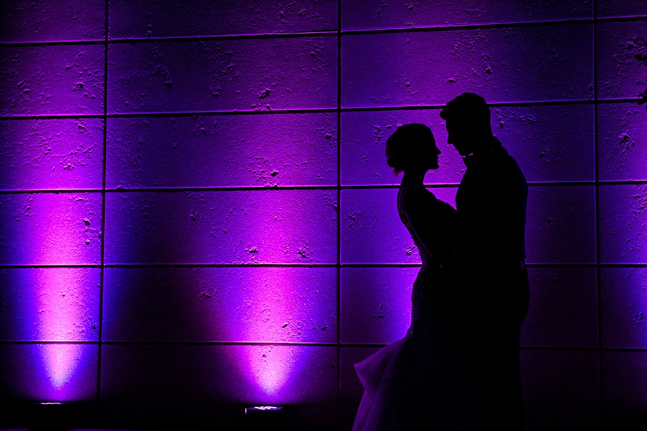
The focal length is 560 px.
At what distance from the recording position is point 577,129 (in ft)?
11.8

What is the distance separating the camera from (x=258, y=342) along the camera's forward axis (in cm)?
375

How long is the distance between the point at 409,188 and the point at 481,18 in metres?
2.05

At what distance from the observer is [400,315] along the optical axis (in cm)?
363

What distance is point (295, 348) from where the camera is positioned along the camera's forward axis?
3.71 meters

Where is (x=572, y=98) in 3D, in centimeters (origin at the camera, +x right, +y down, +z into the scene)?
(161, -76, 361)

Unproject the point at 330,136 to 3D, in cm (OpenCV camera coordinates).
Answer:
(5, -54, 377)

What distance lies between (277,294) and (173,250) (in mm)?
790

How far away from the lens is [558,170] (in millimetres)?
3600

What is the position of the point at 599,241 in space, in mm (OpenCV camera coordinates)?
(1764, 167, 3557)

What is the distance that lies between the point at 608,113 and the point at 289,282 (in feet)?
7.72

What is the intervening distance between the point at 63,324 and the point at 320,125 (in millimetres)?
2252

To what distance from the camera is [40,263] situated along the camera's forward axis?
3.93 m

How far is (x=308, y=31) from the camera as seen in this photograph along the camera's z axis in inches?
151

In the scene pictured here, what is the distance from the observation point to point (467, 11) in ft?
12.2

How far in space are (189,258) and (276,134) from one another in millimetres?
1044

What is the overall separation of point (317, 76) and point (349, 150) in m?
0.56

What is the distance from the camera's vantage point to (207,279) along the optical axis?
382 cm
